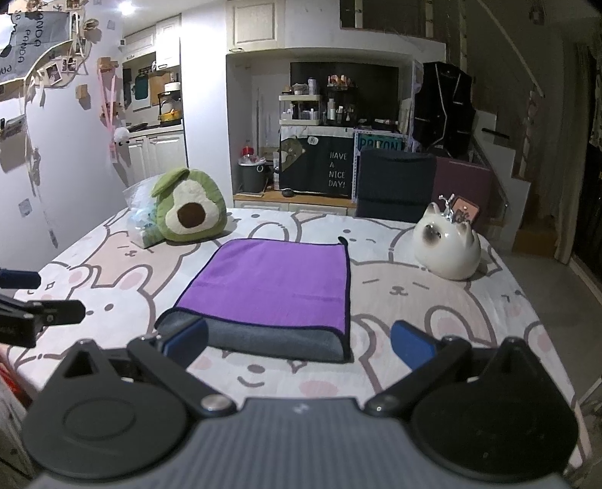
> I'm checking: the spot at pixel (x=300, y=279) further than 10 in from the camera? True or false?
True
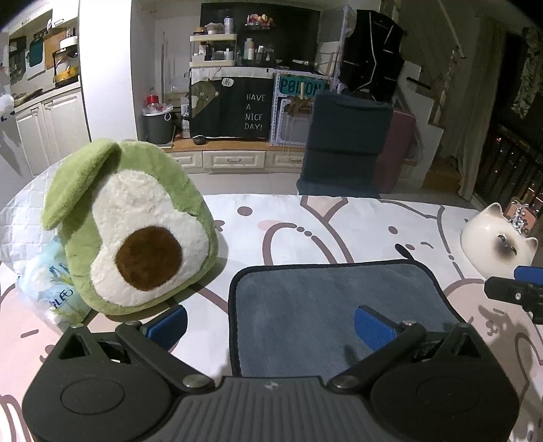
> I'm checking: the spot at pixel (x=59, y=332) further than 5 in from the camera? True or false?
True
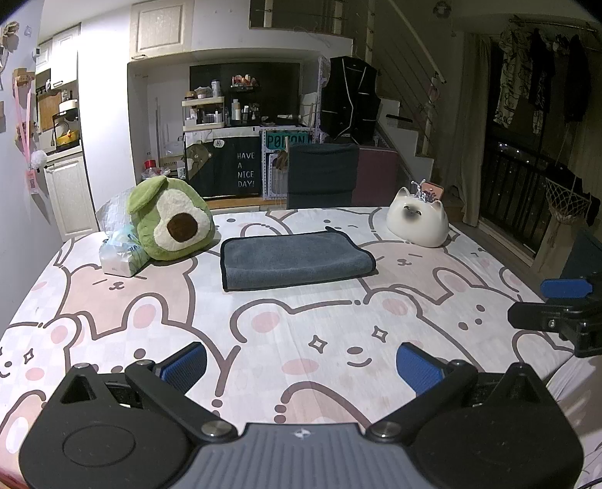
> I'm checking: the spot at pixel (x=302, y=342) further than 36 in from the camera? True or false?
False
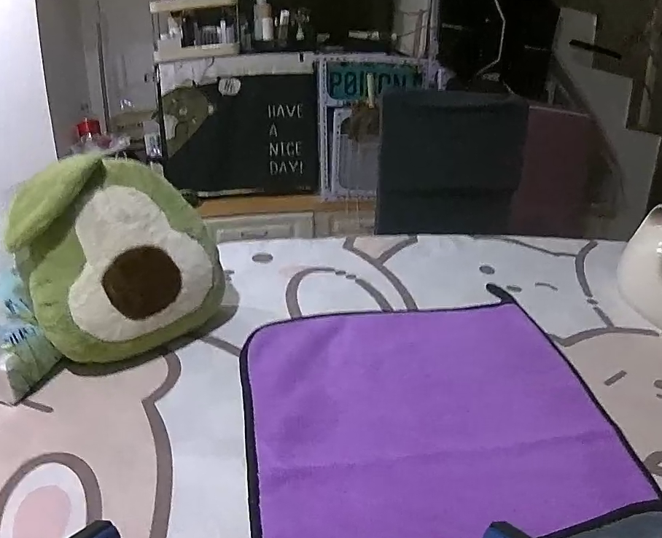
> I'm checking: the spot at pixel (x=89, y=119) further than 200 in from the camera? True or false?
False
